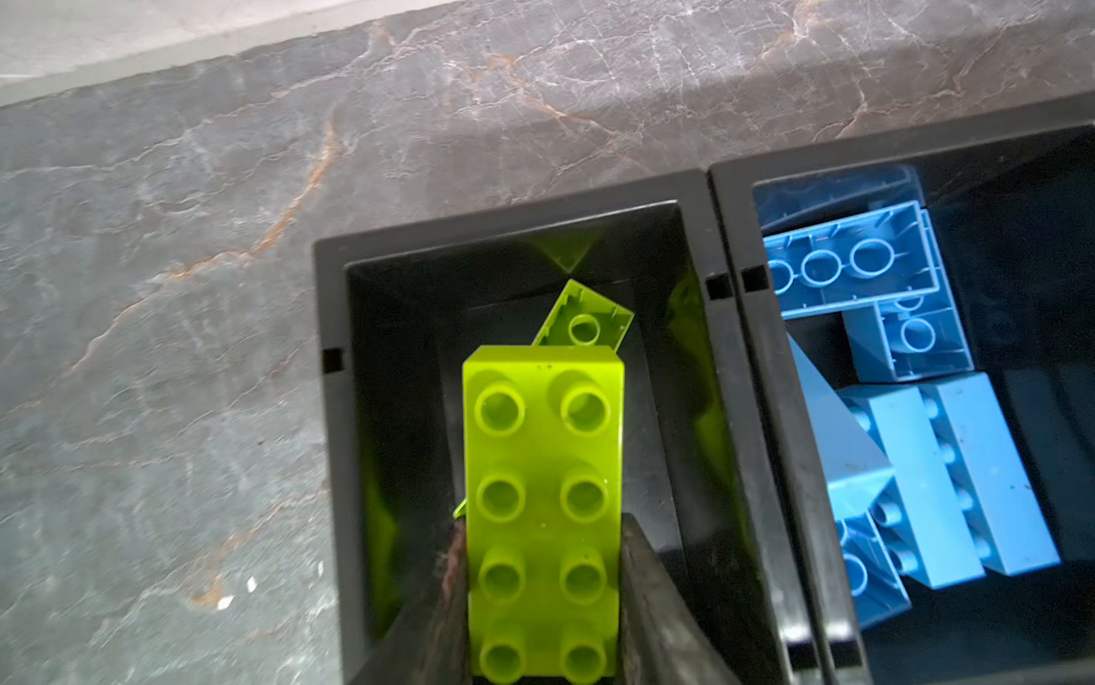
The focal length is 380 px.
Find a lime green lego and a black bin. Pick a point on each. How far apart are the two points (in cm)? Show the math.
Lime green lego: at (542, 395), depth ≈ 7.3 cm
Black bin: at (1001, 169), depth ≈ 13.2 cm
Gap in the image plane ≈ 16.9 cm
Depth gap = 13.2 - 7.3 = 5.9 cm
Straight-line distance = √(gap in the image plane² + depth gap²) = √(16.9² + 5.9²) = 17.9 cm
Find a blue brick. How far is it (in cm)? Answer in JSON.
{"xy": [964, 405], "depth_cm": 14.1}
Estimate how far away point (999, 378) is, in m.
0.147
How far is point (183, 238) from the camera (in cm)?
20.5
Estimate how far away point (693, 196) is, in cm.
11.1
